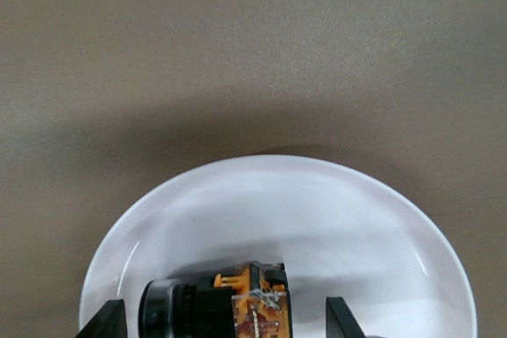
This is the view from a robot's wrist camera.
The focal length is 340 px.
orange switch pixel: (220,315)
